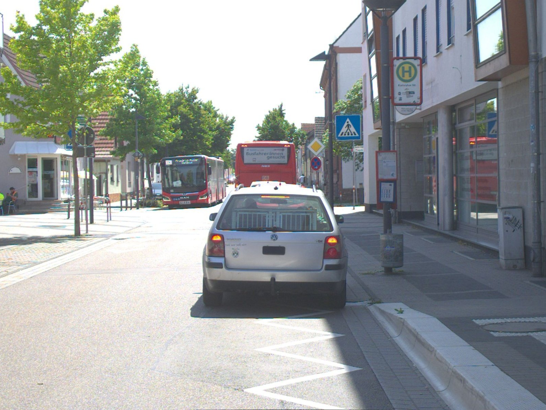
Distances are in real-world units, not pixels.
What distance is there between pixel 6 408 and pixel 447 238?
1982cm

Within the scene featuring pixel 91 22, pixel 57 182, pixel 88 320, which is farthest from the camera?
pixel 57 182

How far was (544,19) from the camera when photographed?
17.0m

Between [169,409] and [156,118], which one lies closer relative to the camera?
[169,409]

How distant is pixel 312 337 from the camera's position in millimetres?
11288

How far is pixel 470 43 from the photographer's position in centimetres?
2442

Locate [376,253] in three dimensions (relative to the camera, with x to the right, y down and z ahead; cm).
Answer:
(209, 96, 2358)

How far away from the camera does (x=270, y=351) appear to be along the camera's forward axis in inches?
413

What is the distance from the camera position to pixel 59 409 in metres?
7.77

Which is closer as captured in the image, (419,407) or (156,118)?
(419,407)

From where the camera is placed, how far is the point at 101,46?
1294 inches

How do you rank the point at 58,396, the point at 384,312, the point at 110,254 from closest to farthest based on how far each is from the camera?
the point at 58,396 < the point at 384,312 < the point at 110,254

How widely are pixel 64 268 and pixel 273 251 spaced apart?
27.5 feet

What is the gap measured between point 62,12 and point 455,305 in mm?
22629

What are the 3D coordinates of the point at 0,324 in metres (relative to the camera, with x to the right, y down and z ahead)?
(-2.93, 1.28, 12.61)

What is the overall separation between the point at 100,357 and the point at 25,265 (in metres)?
11.7

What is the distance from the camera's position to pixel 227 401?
26.6 ft

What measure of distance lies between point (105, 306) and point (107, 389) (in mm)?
5656

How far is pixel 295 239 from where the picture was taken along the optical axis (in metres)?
13.1

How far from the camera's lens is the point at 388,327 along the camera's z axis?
12.3 metres

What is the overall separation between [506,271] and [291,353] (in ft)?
27.5

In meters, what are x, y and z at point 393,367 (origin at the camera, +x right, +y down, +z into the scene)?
(0.99, 1.32, 9.58)

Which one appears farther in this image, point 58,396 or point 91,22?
point 91,22
